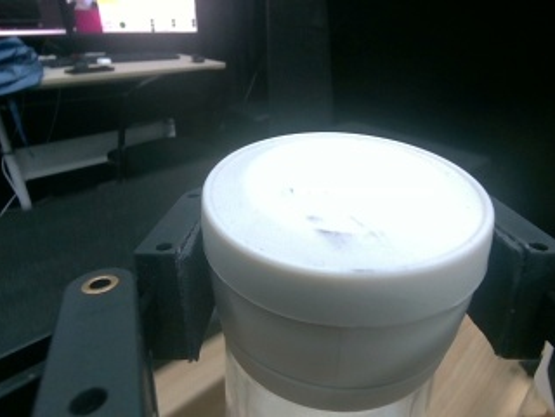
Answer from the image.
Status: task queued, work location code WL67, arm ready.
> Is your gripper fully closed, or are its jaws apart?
Jaws apart, around an object
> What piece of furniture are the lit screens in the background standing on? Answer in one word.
Desk
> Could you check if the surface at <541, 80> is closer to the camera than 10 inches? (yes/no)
No
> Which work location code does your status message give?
The work location code is WL67.
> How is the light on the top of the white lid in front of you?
Very bright and overexposed
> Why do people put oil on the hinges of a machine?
Oil reduces friction so the hinges move smoothly and wear less.
